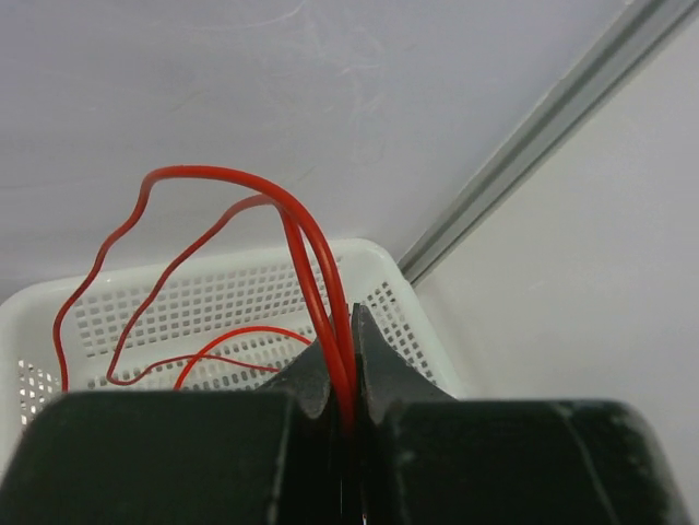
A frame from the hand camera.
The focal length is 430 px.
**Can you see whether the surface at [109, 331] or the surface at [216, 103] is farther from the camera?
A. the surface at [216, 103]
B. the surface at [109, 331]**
B

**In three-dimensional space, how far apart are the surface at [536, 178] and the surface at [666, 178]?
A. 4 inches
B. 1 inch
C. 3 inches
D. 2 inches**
A

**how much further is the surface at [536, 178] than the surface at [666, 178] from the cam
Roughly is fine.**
4 inches

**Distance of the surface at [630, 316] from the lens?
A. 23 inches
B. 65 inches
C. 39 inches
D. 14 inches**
D

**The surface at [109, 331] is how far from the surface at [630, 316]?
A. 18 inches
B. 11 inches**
A

